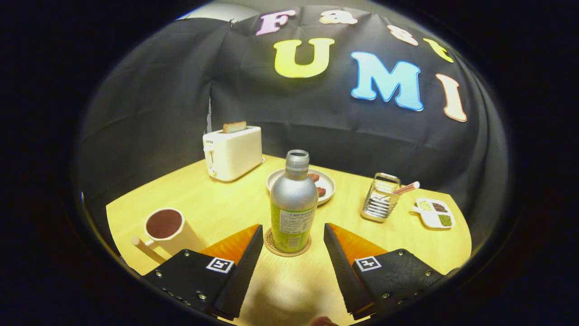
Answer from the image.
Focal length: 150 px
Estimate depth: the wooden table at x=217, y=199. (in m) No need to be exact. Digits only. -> 0.37
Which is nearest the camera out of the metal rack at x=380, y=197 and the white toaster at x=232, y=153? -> metal rack
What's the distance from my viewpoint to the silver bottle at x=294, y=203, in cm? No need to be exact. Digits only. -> 16
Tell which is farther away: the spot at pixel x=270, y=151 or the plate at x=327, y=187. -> spot at pixel x=270, y=151
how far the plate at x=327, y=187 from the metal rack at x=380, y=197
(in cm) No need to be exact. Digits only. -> 16
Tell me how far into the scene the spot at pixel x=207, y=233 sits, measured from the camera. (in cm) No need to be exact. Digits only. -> 25
